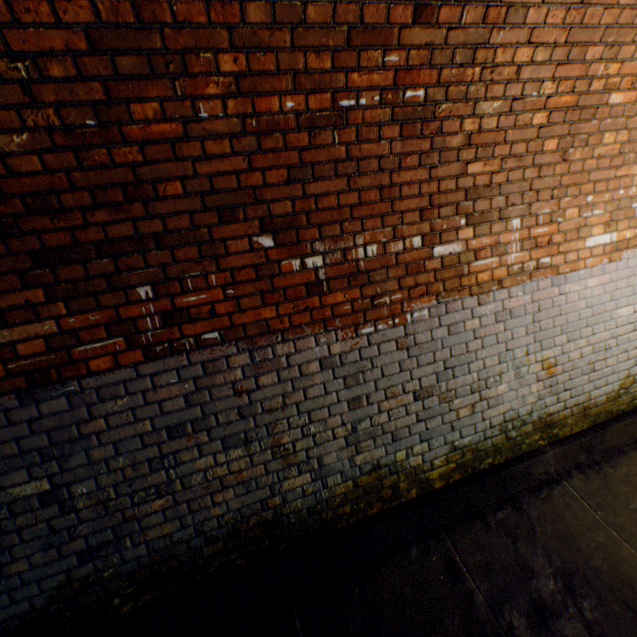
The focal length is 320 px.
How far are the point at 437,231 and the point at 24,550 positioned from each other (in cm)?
344

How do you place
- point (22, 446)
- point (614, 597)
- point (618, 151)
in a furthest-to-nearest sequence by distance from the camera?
point (618, 151) → point (614, 597) → point (22, 446)

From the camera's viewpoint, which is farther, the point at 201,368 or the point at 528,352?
the point at 528,352

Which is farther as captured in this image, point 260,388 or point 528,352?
point 528,352

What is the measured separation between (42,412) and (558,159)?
4069 mm

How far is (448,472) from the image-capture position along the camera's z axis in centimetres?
275

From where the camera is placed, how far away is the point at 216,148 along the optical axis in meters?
1.81

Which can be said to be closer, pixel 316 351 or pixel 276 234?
pixel 276 234

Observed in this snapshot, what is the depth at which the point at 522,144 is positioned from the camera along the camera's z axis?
2.41 metres

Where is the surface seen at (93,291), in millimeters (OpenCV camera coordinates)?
(-1311, -159, 1852)

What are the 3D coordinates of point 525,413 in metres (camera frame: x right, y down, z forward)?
(1.89, 0.87, 2.91)

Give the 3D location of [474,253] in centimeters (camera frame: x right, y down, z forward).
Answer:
(124, -52, 254)

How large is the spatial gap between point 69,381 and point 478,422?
10.0 ft

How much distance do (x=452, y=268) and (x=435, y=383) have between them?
942 millimetres

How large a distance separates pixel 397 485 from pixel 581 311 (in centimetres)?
232

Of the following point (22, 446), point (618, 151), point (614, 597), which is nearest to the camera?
point (22, 446)

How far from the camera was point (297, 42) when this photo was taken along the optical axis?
65.6 inches

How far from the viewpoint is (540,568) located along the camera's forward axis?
2352mm

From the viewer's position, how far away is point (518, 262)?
2.68 meters

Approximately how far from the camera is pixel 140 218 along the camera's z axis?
1.83m

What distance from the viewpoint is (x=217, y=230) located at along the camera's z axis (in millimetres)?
1969

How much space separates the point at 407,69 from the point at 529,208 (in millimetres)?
1500

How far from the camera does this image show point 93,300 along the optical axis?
1.86 m
